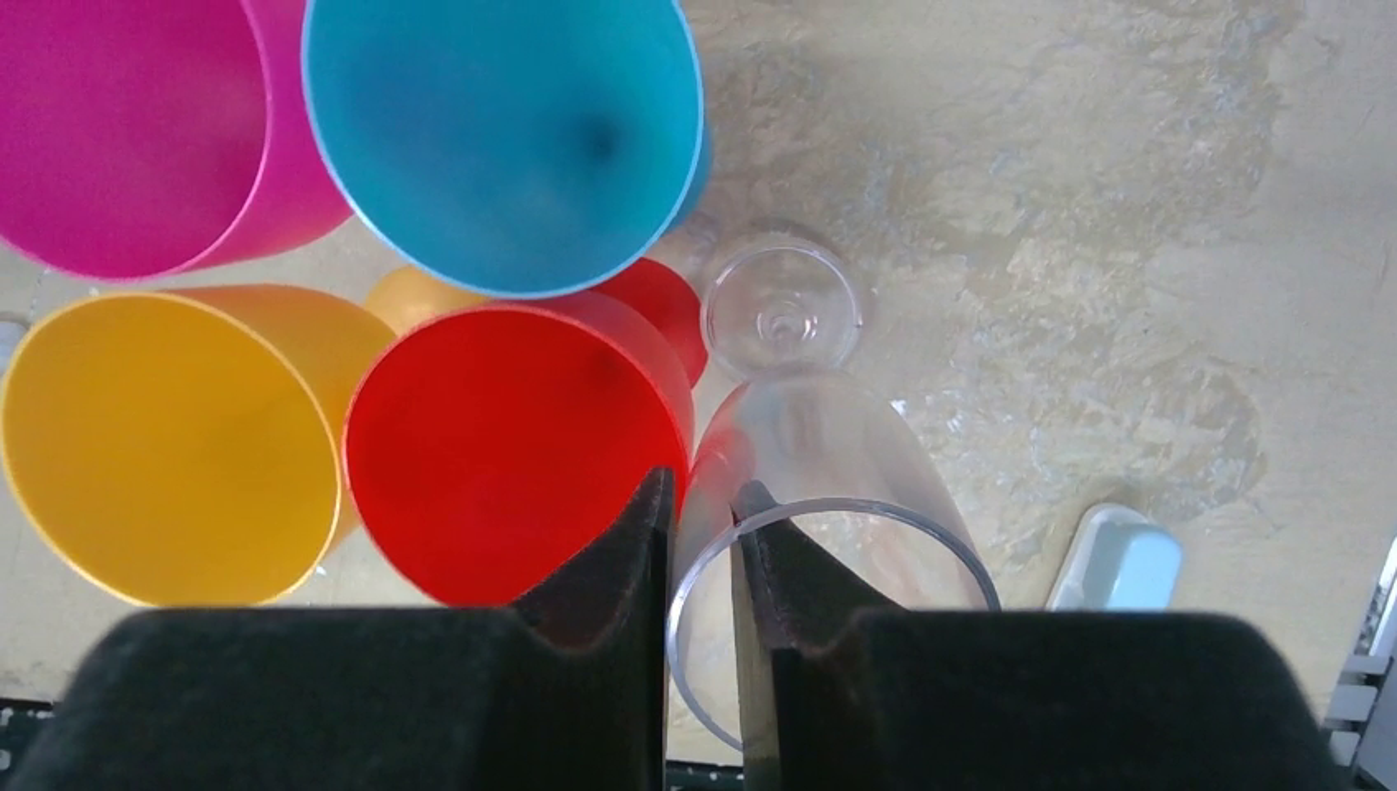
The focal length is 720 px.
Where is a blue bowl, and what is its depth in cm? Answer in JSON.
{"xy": [506, 111], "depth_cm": 21.5}
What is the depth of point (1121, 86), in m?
0.293
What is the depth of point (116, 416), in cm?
19.0
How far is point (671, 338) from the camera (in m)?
0.308
